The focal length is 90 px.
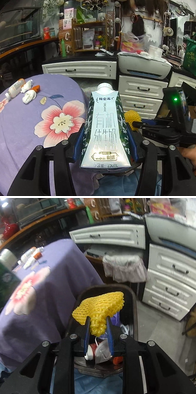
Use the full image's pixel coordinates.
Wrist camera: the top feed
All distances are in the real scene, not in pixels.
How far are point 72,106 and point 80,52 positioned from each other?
796mm

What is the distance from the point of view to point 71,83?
0.385m

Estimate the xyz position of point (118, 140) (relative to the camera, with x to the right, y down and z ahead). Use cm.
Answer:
(1.9, 4.0, 8.0)

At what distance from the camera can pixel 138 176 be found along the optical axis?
23.3 centimetres

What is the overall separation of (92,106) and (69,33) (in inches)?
41.87

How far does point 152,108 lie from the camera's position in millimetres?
777

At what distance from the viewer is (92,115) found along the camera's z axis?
10.8 cm

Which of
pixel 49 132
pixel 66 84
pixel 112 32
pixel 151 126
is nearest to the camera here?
pixel 151 126

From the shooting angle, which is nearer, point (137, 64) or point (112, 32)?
point (137, 64)

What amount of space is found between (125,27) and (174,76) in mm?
709

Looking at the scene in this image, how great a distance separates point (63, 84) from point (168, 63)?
68.7cm

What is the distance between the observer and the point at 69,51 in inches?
37.35

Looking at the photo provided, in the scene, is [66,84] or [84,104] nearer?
[84,104]

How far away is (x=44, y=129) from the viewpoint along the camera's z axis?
0.632 ft

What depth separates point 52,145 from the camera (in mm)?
158

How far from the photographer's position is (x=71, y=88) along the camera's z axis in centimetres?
34.8

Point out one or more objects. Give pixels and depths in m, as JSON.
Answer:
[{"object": "milk carton", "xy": [105, 128], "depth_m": 0.092}]

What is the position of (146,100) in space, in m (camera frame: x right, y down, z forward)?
(0.430, 0.017, 0.747)
